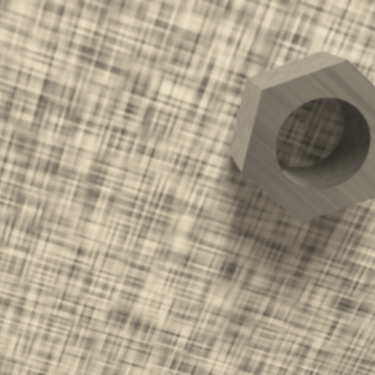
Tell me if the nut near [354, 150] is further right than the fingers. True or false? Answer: True.
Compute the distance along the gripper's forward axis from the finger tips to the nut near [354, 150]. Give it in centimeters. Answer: 6.1
